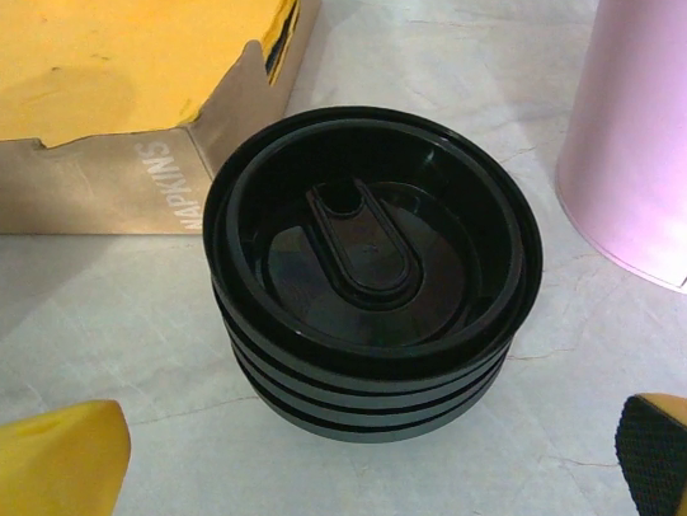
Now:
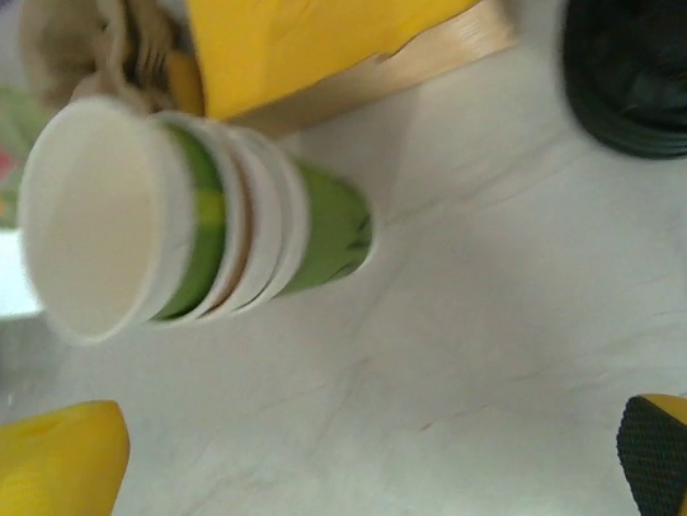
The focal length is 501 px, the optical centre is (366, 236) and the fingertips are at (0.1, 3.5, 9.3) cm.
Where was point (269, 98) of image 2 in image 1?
out of view
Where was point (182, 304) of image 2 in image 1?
out of view
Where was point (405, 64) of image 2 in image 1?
[80, 181]
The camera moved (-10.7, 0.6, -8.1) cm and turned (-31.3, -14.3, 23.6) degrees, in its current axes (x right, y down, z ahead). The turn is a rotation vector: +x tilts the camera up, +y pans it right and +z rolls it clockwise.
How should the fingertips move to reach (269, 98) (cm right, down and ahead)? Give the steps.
Same point in image 1: out of view, so can't triangulate
Depth by eye ≈ 31.6 cm
Right of the camera = (x - centre x) · depth / focal length = (269 - 366) · 31.6 / 501 = -6.1 cm
Down from the camera = (y - centre y) · depth / focal length = (98 - 236) · 31.6 / 501 = -8.7 cm
From the fingertips = (right, down, depth) - fingertips = (-6.1, -8.7, 31.6) - (0.1, 3.5, 9.3) = (-6.2, -12.2, 22.3) cm
Between the fingers? no
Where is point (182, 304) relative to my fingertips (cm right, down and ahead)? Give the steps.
Same point in image 1: out of view, so can't triangulate
Depth by eye ≈ 18.8 cm
Right of the camera = (x - centre x) · depth / focal length = (182 - 366) · 18.8 / 501 = -6.9 cm
Down from the camera = (y - centre y) · depth / focal length = (304 - 236) · 18.8 / 501 = 2.6 cm
From the fingertips = (right, down, depth) - fingertips = (-6.9, 2.6, 18.8) - (0.1, 3.5, 9.3) = (-7.0, -0.9, 9.5) cm
Between the fingers? no
